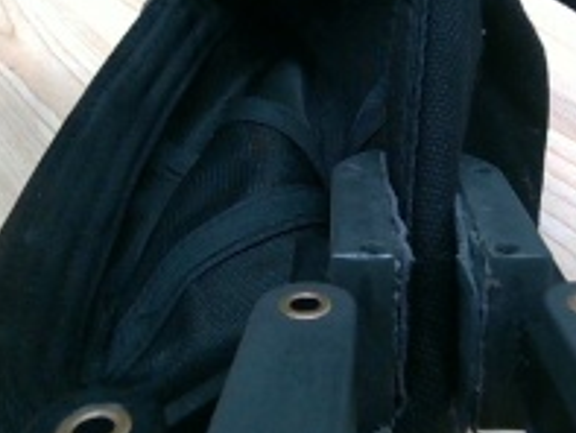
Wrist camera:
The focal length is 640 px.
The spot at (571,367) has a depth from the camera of 0.061 m.
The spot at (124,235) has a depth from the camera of 0.191 m.
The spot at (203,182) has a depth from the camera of 0.198 m.
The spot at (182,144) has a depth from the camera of 0.214 m.
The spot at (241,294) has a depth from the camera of 0.158 m.
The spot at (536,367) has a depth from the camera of 0.069 m.
